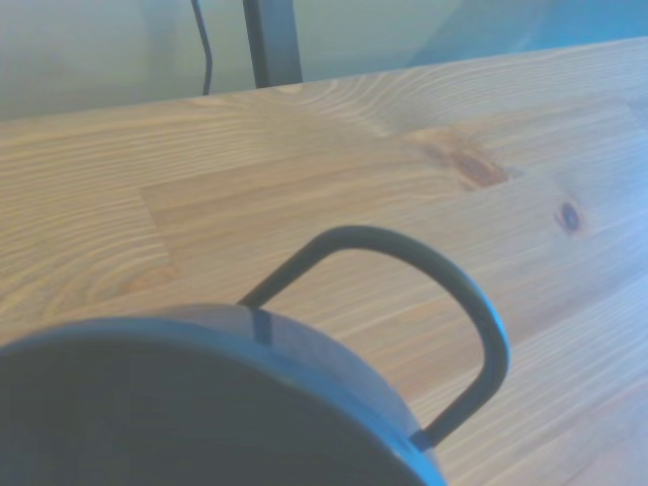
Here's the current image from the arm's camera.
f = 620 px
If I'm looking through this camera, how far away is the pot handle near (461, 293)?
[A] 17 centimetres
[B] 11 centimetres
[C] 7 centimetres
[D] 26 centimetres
[B] 11 centimetres
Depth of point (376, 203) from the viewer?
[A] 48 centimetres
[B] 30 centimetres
[B] 30 centimetres
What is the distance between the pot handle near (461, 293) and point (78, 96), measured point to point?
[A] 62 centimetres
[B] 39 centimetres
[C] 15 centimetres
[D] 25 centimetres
[A] 62 centimetres
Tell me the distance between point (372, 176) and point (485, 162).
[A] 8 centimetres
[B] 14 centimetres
[A] 8 centimetres
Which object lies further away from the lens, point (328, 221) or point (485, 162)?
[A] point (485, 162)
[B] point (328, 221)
[A] point (485, 162)
